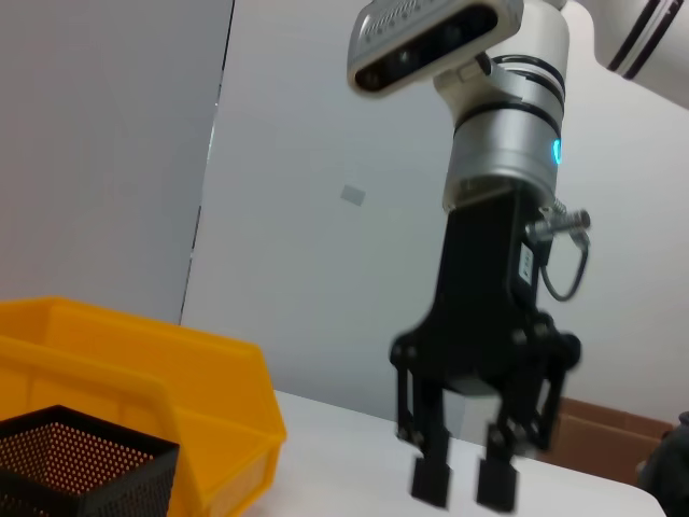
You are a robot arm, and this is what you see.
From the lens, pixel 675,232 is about 285.1 centimetres away.
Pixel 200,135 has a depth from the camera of 84.5 centimetres.
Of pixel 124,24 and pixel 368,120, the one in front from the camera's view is pixel 124,24.
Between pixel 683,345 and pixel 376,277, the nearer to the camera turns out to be pixel 376,277.
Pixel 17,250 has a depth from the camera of 56.9 centimetres.
